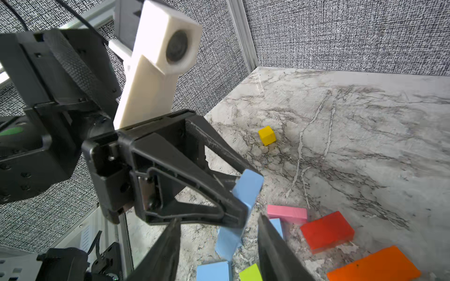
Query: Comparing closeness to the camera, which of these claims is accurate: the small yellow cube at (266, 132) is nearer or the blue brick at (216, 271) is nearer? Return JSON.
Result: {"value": "the blue brick is nearer"}
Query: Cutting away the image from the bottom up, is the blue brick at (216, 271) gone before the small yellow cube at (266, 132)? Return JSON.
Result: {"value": "yes"}
